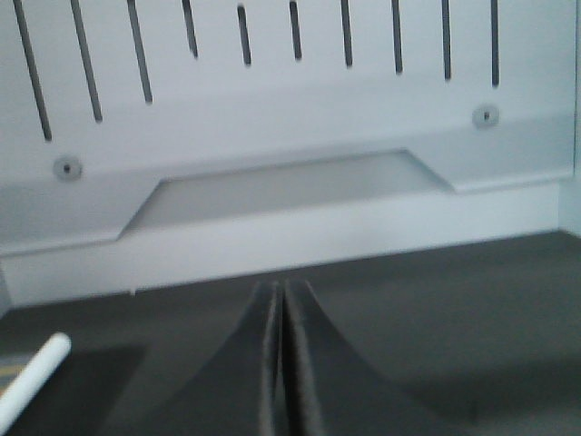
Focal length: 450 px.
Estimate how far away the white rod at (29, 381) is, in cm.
65.8
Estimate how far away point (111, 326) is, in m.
0.83
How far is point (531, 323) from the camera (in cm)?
66.4
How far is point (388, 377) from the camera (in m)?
0.58
